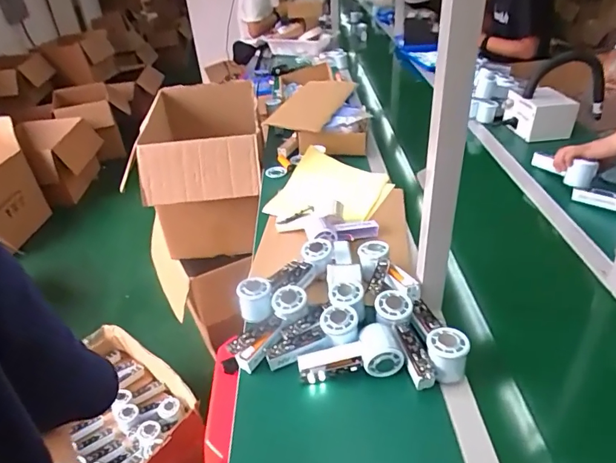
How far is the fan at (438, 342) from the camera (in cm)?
67.1
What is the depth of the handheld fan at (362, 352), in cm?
66.8
